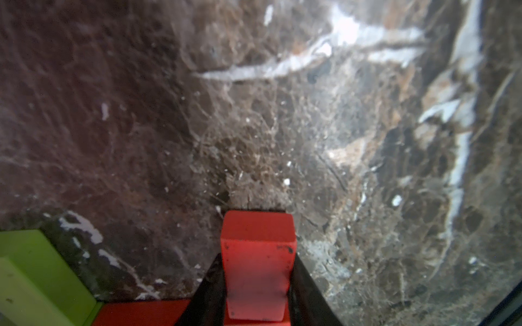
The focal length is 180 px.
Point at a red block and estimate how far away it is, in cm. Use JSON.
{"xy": [258, 234], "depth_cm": 7.1}
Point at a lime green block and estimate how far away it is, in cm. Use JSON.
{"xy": [44, 295], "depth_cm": 8.8}
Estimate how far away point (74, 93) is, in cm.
6.2
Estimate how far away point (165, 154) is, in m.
0.072
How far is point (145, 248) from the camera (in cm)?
9.5
